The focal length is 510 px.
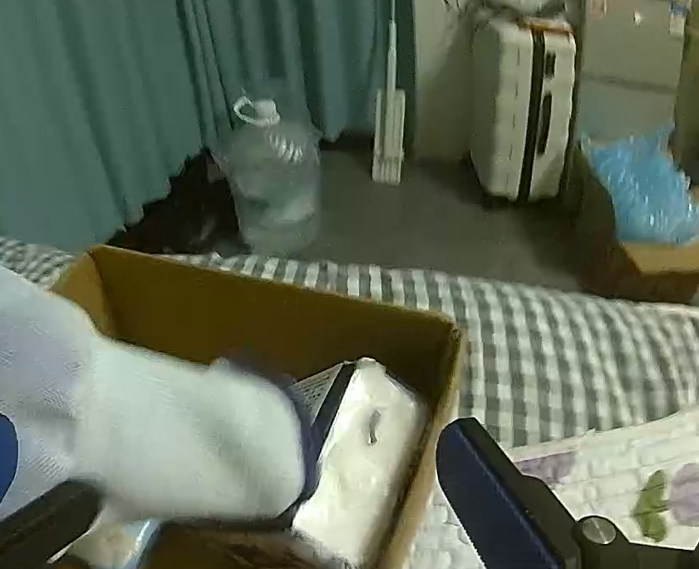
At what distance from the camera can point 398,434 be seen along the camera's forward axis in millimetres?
210

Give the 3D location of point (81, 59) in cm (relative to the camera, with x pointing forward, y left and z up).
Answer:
(120.6, 72.9, 64.7)

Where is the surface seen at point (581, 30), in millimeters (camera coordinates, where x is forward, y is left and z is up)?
(1327, -758, 747)

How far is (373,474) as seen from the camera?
194 millimetres

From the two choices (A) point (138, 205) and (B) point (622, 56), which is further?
(A) point (138, 205)

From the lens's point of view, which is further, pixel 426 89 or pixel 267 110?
pixel 426 89

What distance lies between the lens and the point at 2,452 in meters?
0.082

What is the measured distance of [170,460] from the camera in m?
0.113

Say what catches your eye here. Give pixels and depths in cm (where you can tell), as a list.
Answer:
- bed [646, 511]
- checked blanket [563, 328]: 36.5 cm
- large white pack [363, 477]: 19.0 cm
- box [440, 413]
- water jug [272, 178]

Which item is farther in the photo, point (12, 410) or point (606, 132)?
point (606, 132)

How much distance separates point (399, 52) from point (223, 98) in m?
0.758

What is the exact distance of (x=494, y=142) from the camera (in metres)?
1.602

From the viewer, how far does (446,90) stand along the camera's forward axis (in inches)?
74.39

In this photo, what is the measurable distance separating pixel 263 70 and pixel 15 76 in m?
1.152

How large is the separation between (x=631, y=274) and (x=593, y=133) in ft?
1.759

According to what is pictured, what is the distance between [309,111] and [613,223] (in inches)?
51.65

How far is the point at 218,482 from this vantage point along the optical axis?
0.379 ft

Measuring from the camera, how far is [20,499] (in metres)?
0.100
